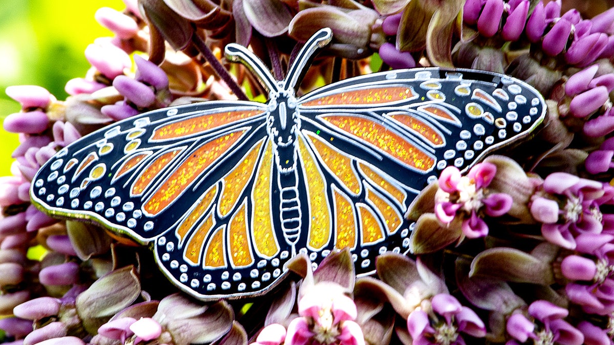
From the lens, pixel <82, 235> is about 15.7 centimetres away.
The monarch butterfly enamel pin sits 15.0 centimetres from the camera.
Straight-line distance, the monarch butterfly enamel pin located at <284, 169> to the pink milkweed flower located at <333, 344>: 1.9 centimetres.
The z-distance from the camera to the pink milkweed flower located at <333, 344> is 14.0 centimetres.
The camera is separated from pixel <154, 283> by 15.6 centimetres.
Pixel <167, 52> is at a depth of 16.5 centimetres.
